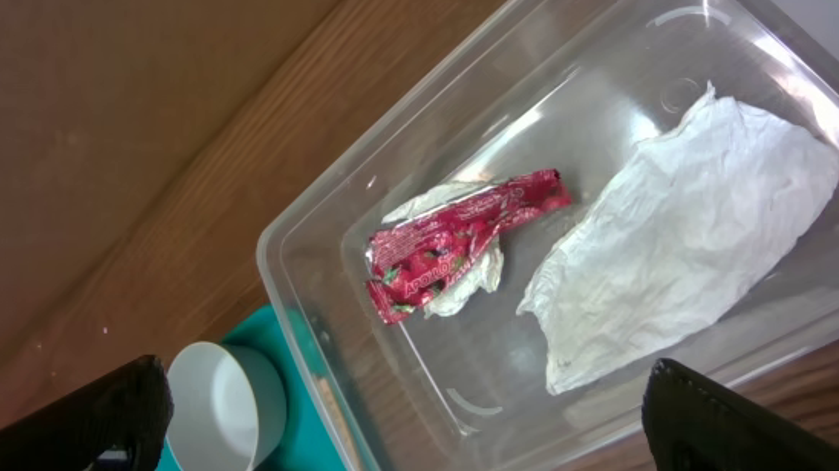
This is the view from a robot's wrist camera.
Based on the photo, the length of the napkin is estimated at 0.180 m.
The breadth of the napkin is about 0.091 m.
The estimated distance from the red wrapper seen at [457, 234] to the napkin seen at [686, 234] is 0.127 m.
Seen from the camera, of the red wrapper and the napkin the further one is the red wrapper.
